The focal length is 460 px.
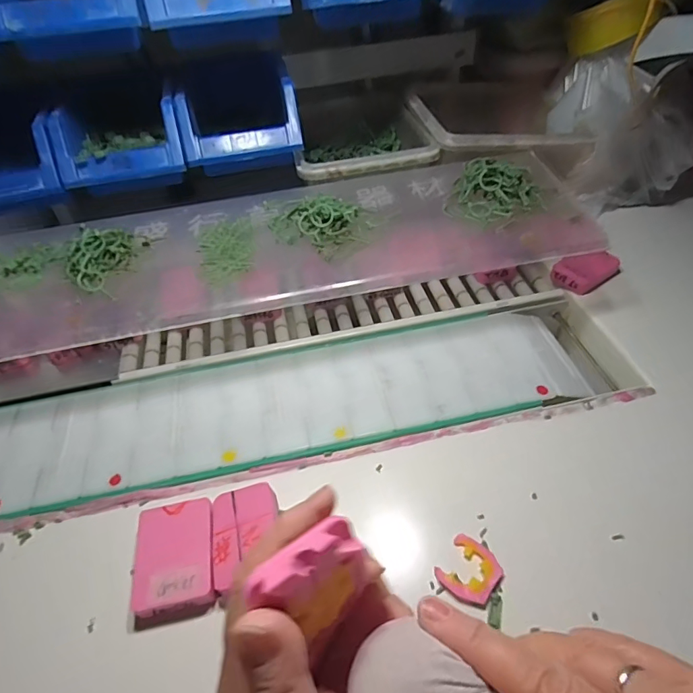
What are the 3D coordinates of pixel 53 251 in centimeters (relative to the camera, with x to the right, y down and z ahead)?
(-27.7, -9.0, 43.6)

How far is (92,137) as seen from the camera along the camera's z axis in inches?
21.24

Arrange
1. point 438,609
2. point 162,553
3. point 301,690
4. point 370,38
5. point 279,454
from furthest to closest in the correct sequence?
1. point 370,38
2. point 279,454
3. point 162,553
4. point 438,609
5. point 301,690

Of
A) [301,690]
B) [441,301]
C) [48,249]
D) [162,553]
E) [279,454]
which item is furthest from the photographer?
[441,301]

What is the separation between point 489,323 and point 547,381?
8.5 cm

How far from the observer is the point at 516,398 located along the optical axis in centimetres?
41.9

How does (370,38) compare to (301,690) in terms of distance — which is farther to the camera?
(370,38)

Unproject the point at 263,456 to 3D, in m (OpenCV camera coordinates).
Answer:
(-0.071, 0.095, 0.396)

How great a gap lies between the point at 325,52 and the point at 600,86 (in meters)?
0.342

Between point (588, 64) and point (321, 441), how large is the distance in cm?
54.7

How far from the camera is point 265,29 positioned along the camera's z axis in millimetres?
477

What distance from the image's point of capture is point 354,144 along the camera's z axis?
0.646 meters

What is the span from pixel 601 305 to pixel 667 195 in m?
0.242

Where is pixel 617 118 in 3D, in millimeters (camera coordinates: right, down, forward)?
(315, -265, 537)

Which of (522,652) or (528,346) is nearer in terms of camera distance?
(522,652)

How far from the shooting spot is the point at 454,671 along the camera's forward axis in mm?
167

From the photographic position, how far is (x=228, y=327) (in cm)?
51.6

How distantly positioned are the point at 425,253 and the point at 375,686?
1.448 ft

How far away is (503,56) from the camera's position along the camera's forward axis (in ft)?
2.002

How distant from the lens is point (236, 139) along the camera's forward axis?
490 mm

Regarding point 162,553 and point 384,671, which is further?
point 162,553

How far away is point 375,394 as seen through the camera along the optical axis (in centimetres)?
43.1

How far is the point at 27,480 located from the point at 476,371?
0.405m
